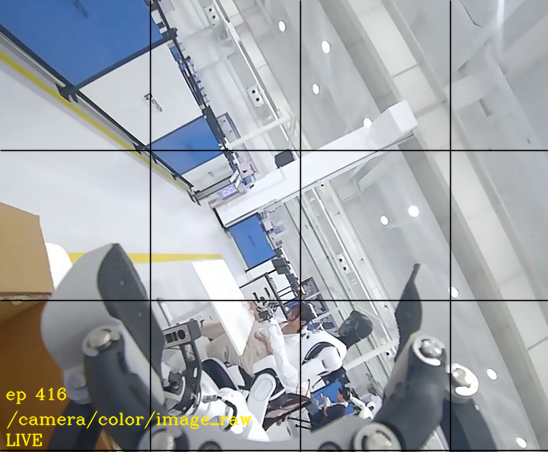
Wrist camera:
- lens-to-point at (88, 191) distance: 2.23 m
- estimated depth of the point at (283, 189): 5.93 m
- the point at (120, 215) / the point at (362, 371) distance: 6.29 m
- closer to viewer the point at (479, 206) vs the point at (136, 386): the point at (136, 386)
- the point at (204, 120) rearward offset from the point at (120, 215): 1.34 m
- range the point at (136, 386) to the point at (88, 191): 2.60 m
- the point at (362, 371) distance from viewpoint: 6.47 m
